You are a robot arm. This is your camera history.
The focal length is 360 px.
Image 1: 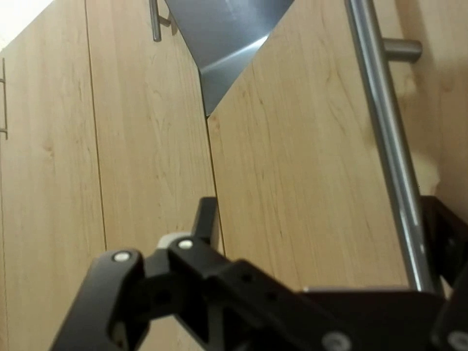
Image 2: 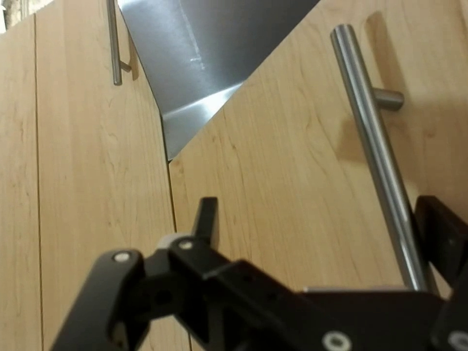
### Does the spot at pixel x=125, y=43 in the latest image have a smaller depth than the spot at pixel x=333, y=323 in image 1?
no

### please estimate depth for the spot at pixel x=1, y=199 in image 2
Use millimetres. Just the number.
643

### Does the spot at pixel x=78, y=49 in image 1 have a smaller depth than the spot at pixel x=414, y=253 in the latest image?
no

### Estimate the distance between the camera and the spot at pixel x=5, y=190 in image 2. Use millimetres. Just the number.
642

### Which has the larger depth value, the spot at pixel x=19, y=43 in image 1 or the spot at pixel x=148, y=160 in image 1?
spot at pixel x=19, y=43 in image 1

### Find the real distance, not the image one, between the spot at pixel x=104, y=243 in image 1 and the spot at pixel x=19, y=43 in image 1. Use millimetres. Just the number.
569

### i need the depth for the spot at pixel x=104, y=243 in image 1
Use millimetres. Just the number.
617

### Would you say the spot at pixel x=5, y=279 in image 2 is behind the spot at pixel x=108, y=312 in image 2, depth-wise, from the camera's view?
yes

